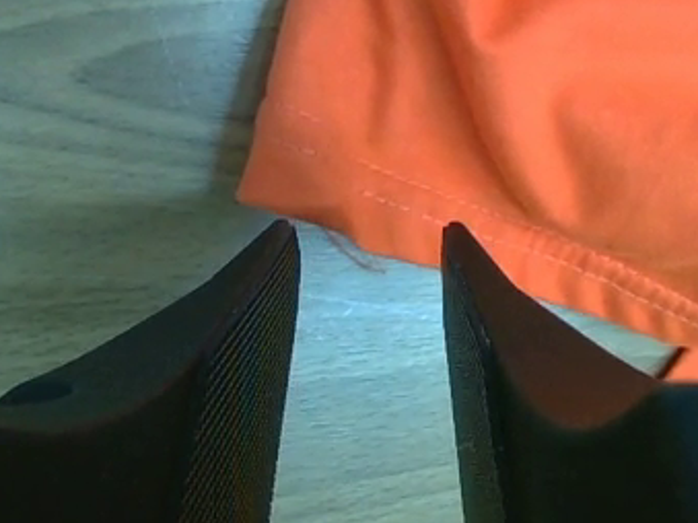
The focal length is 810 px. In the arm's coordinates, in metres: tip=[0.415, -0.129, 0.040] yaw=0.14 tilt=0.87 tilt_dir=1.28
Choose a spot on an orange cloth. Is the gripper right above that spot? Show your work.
Orange cloth: pixel (696, 29)
Where the gripper would land: (332, 213)
Offset right in the picture ≈ 0.079 m
Offset up in the picture ≈ 0.037 m
Picture right, in the arm's axes = (cos(yaw), sin(yaw)) = (cos(0.14), sin(0.14)) = (0.990, 0.140)
Picture up, in the arm's axes = (-sin(yaw), cos(yaw)) = (-0.140, 0.990)
Move = offset right × picture right + offset up × picture up = 0.079 × (0.990, 0.140) + 0.037 × (-0.140, 0.990) = (0.073, 0.048) m
Goal = tip + move = (0.415, -0.129) + (0.073, 0.048) = (0.488, -0.081) m
Length of the move = √(0.073² + 0.048²) = 0.087 m
Lined up (within 0.02 m)? 0.087 ≥ 0.02, so no
